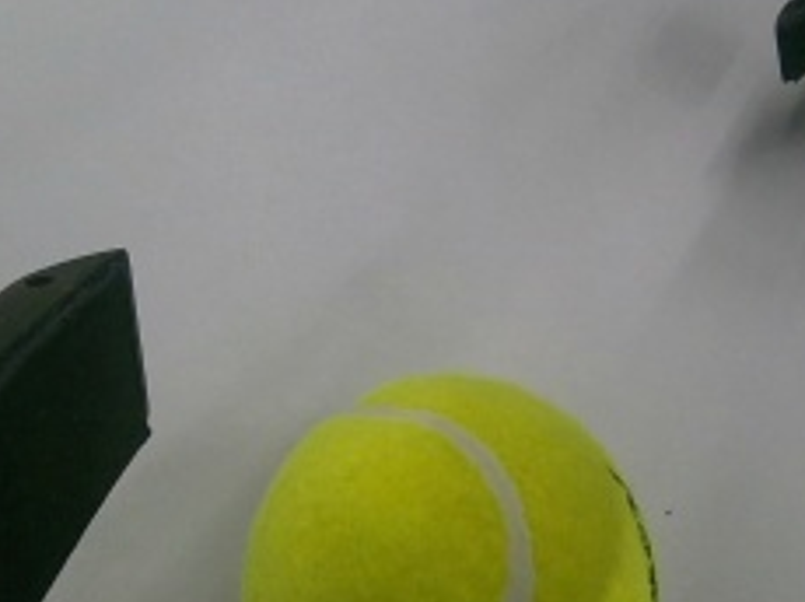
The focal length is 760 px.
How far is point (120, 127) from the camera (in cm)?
19.5
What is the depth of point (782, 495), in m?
0.191
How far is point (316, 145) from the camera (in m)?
0.209
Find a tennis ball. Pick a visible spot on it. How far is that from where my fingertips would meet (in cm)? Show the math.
Where the fingertips would meet: pixel (491, 283), depth ≈ 11.2 cm
Tennis ball: pixel (453, 572), depth ≈ 9.6 cm
Ahead = object depth - fingertip depth = 9.6 - 11.2 = -1.6 cm
Right of the fingertips ≈ -0.6 cm
Down from the fingertips ≈ 3.6 cm
Straight-line distance = √(ahead² + right² + down²) = √((-1.6)² + (-0.6)² + 3.6²) = 4.0 cm
